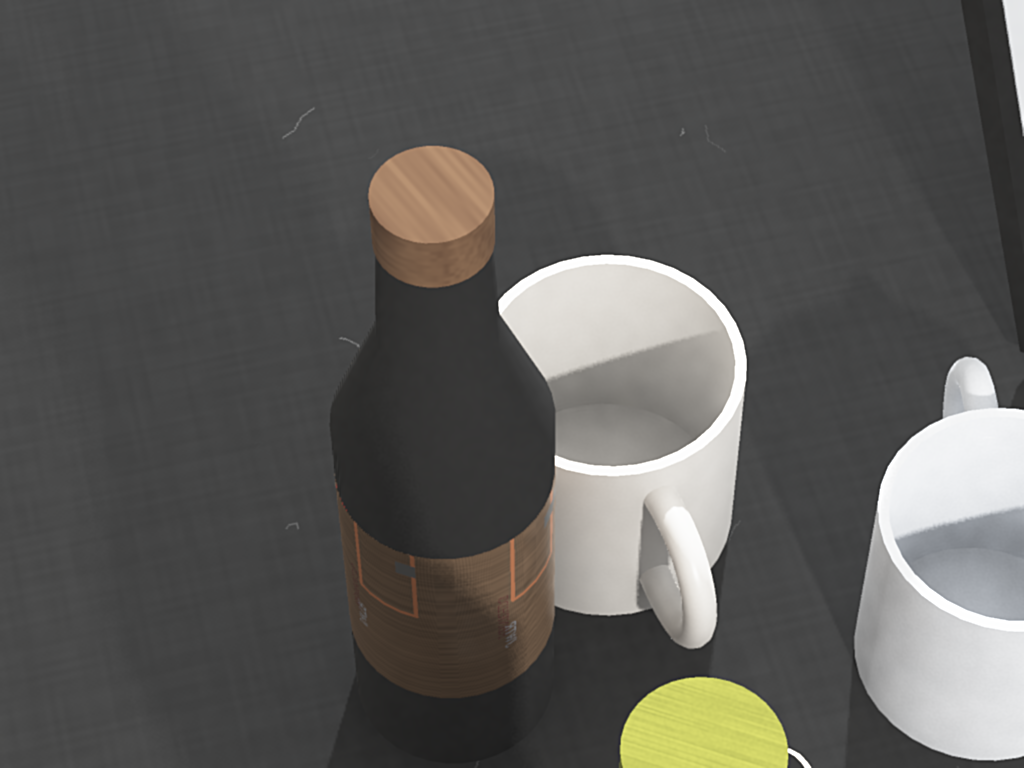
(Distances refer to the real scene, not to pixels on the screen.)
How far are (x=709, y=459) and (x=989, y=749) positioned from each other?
0.397 feet

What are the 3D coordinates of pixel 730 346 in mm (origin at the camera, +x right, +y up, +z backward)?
(65, 11, -834)

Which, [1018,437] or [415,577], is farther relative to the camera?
[1018,437]

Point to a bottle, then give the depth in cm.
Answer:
(445, 478), 71.9 cm

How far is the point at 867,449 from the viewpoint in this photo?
0.902m

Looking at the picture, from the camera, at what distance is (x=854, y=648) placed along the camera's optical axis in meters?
0.859

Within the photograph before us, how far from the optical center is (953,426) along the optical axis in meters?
0.816

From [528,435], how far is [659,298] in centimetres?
14.2

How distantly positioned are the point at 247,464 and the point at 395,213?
253 millimetres

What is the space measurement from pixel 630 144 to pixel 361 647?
0.246 metres

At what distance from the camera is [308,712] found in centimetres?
84.8

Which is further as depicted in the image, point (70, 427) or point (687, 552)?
point (70, 427)

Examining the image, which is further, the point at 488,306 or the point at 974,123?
the point at 974,123

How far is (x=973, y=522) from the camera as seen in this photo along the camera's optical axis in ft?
2.832

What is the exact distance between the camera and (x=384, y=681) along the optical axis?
812 millimetres

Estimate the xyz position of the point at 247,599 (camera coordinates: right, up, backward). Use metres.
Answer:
(-0.082, -0.067, -0.871)

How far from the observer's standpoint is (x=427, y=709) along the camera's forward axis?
812 mm

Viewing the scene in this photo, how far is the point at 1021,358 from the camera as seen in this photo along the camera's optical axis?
923 millimetres
